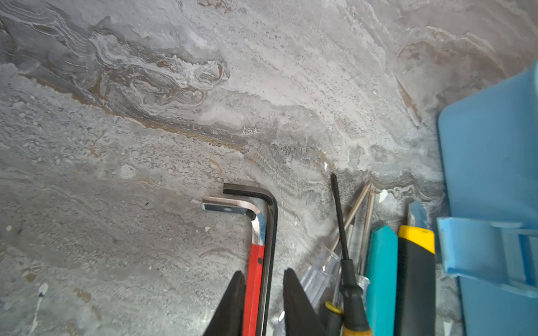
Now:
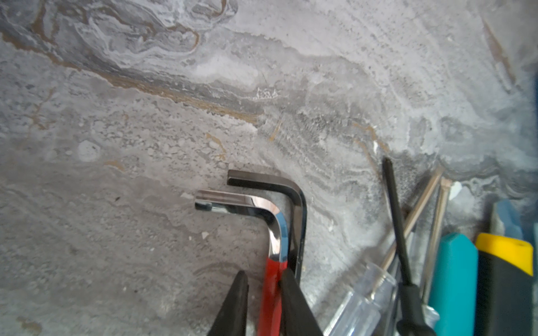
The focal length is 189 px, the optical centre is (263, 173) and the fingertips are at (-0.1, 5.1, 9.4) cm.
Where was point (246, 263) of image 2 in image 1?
[236, 248]
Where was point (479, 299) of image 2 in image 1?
[399, 271]
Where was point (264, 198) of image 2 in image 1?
[249, 202]
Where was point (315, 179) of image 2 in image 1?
[284, 189]
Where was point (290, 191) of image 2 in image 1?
[266, 197]
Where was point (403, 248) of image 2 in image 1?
[343, 235]
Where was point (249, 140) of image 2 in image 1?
[238, 163]
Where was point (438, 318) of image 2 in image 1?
[369, 282]
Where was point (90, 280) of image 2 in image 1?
[126, 261]
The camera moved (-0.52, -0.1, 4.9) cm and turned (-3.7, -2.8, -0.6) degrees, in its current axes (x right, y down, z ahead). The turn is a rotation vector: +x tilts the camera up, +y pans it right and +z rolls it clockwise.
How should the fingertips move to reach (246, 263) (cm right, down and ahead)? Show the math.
In image 1: (236, 248)
Lens distortion: small
Corrected for the turn = (236, 248) rotated by (3.7, 2.8, 0.6) degrees = (245, 234)
Disparity in y = 234 − 263 = -29 px
Pixels from centre = 234 − 173 = 61 px
Depth = (focal length × move down − pixels from centre × move ahead) ÷ disparity = (189 × (-0.1) − 61 × 4.9) ÷ (-29) = (-18.9 − 298.9) ÷ (-29) = -317.8 ÷ (-29) = 11.0 cm
Right of the camera ≈ -1.0 cm
Down from the camera ≈ 4.9 cm
Offset = (right, down, depth) − fingertips = (-1.0, 4.9, 11.0) − (-0.1, 5.1, 9.4) = (-0.9, -0.2, 1.6) cm
Between the fingers? no
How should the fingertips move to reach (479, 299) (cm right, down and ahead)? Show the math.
In image 1: (399, 271)
Lens distortion: small
Corrected for the turn = (399, 271) rotated by (3.7, 2.8, 0.6) degrees = (408, 261)
Disparity in x = 408 − 479 = -71 px
Pixels from centre = 408 − 263 = 145 px
Depth = (focal length × move right − pixels from centre × move ahead) ÷ disparity = (189 × (-0.52) − 145 × 4.9) ÷ (-71) = (-98.28 − 710.5) ÷ (-71) = -808.78 ÷ (-71) = 11.4 cm
Right of the camera ≈ 13.1 cm
Down from the camera ≈ 7.1 cm
Offset = (right, down, depth) − fingertips = (13.1, 7.1, 11.4) − (-0.1, 5.1, 9.4) = (13.2, 2.0, 2.0) cm
Between the fingers? no
